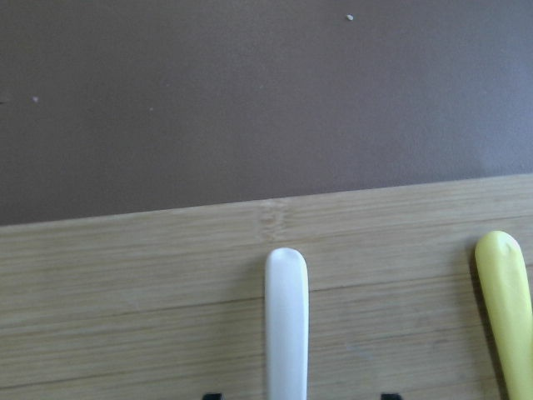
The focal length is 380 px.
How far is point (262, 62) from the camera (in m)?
0.20
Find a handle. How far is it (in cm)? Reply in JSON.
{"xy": [286, 274], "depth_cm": 15.4}
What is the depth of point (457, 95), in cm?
20.7
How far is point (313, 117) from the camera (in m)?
0.20
